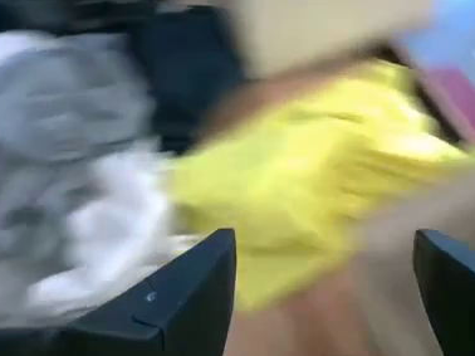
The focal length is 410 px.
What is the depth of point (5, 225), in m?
0.380
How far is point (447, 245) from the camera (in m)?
0.092
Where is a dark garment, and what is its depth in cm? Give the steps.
Pixel: (180, 43)
Endpoints: (150, 89), (239, 62)
Size in the image = √((239 - 150)² + (89 - 62)²) = 93 px
Real size ≈ 10.8 cm
Depth = focal length × real size / size in the image = 410 × 10.8 / 93 = 47.6 cm
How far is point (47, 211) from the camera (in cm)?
38.9
